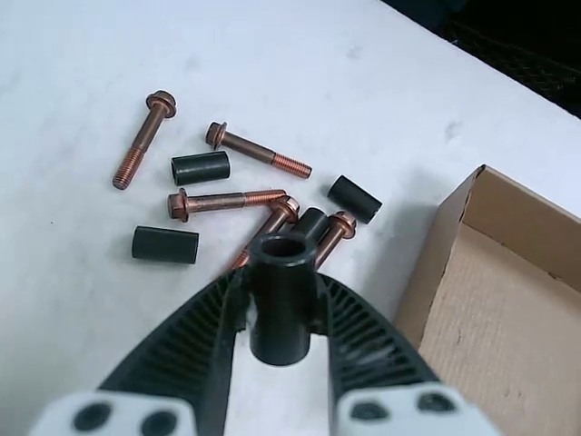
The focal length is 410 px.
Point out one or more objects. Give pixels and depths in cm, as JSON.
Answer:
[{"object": "cardboard box", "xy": [508, 291], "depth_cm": 28.2}, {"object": "black sleeve", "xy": [282, 294], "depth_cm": 11.9}]

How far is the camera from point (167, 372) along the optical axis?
8.8 cm

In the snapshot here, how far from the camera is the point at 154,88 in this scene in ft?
0.98

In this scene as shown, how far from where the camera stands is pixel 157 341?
9.8 cm

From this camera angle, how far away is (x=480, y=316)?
0.27 meters

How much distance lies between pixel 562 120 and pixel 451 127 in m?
0.14

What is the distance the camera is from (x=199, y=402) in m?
0.08

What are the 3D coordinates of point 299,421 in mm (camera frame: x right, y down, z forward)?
(0, 105, 212)

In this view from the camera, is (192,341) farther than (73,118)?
No

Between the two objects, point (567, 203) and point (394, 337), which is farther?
point (567, 203)

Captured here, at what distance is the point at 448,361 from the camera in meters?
0.25

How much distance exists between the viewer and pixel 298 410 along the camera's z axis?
215 millimetres

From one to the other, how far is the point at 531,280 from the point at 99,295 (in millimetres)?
279

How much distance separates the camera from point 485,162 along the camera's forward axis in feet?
1.15

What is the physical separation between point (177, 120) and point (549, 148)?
33.0 centimetres

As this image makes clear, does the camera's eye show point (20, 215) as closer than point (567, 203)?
Yes

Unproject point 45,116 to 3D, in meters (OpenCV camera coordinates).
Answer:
(-0.161, -0.065, 0.262)

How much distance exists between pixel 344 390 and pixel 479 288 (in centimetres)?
22.5
